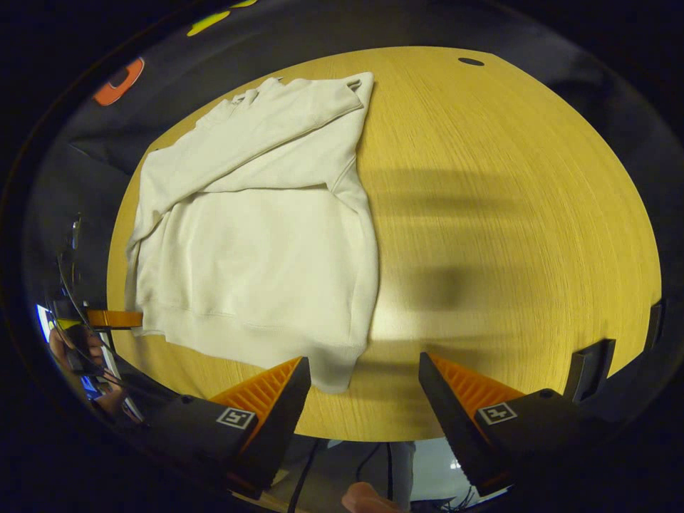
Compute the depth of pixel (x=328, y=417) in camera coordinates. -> That's 15.7 cm.
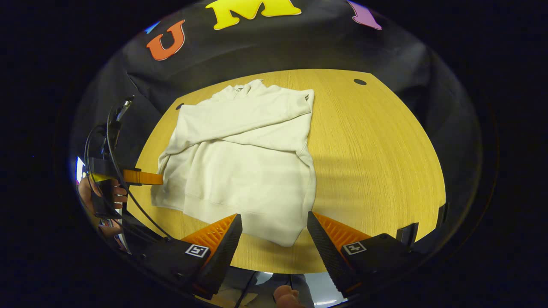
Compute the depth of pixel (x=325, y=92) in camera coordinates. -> That's 37.5 cm.
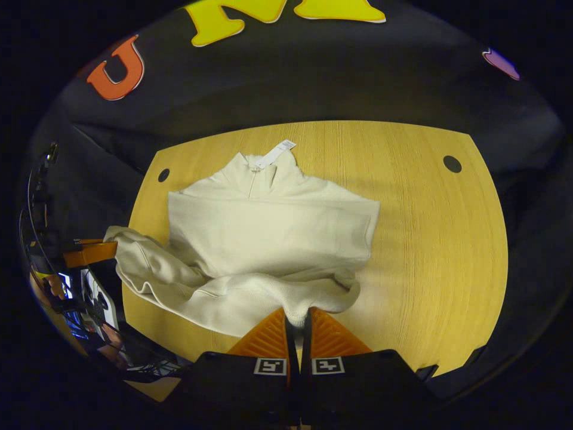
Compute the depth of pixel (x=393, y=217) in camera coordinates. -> That's 32.8 cm.
